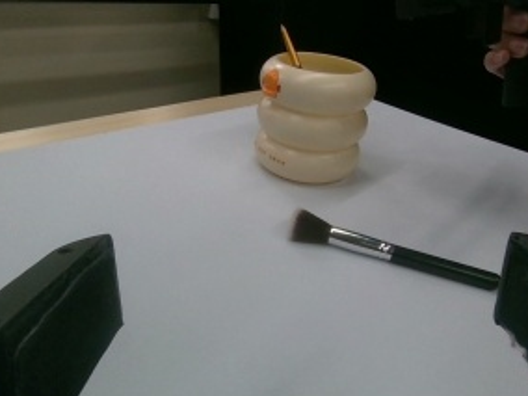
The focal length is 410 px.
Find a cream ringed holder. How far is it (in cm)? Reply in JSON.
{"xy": [316, 116], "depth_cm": 33.3}
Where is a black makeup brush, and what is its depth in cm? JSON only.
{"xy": [393, 250], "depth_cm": 28.3}
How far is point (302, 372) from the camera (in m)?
0.203
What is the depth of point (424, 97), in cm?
99.1
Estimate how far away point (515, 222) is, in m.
0.350
